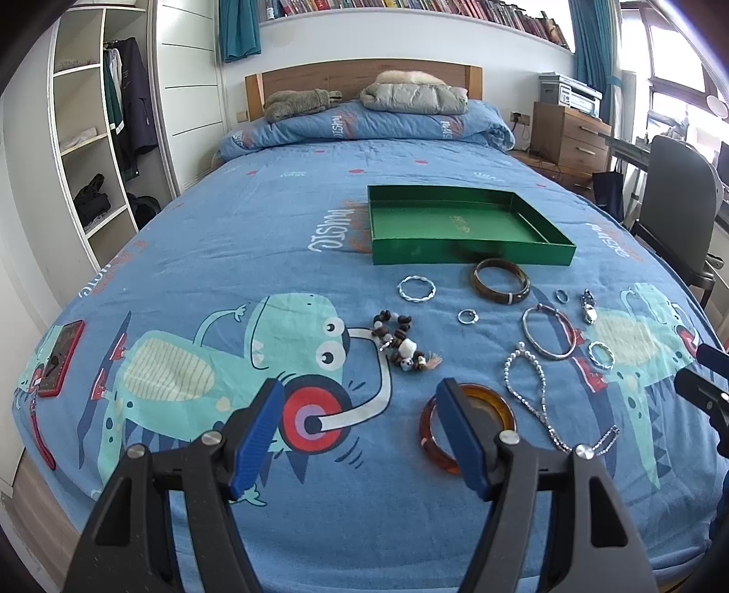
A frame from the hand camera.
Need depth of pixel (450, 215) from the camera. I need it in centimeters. Roughly 44.4cm from the viewpoint.
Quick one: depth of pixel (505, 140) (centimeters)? About 117.7cm.
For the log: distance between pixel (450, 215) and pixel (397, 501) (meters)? Estimated: 0.428m.
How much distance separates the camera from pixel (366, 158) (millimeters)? Depth: 840mm.
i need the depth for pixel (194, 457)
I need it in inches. Roughly 2.4in from the viewpoint.
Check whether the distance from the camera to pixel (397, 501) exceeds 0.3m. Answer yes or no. No
